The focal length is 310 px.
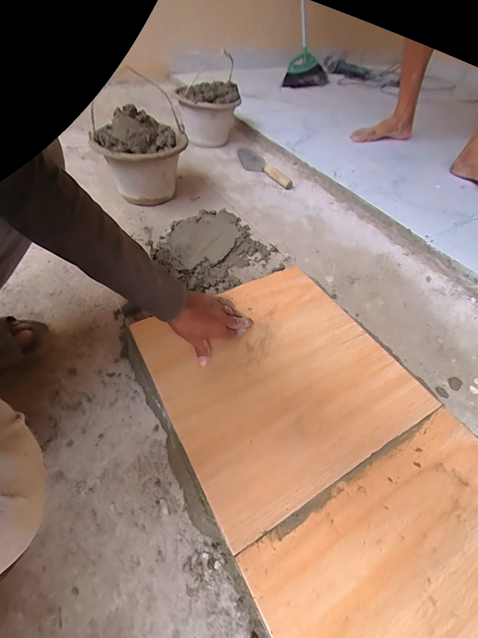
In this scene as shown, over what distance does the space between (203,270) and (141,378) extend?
0.314m

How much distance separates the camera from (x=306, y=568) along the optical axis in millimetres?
365

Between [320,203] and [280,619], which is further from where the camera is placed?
[320,203]

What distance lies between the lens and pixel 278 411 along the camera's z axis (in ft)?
1.616

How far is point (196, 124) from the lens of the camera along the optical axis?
1.181 metres

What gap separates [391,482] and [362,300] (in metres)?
0.412

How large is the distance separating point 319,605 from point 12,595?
1.152ft

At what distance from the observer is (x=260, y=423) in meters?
0.478

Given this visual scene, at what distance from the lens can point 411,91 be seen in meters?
1.542

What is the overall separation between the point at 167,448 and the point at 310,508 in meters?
0.216

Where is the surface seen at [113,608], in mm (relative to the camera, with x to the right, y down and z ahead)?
(-143, 330, 352)

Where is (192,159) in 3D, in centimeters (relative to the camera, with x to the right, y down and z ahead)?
(-17.7, -61.0, 117.9)

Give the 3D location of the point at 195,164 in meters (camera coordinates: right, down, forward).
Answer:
(-0.162, -0.578, 1.156)

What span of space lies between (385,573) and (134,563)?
0.303 meters

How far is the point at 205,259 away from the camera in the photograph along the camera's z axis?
75.7 centimetres

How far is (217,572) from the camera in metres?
0.378

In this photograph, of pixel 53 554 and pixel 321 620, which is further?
pixel 53 554

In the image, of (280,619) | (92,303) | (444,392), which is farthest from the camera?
(92,303)

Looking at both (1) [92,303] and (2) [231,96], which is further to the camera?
(2) [231,96]

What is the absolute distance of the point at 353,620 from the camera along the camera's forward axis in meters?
0.340

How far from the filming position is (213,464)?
0.431 metres

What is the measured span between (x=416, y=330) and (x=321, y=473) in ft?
1.330

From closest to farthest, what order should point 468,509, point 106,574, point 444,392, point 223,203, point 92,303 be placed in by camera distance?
point 106,574
point 468,509
point 444,392
point 92,303
point 223,203
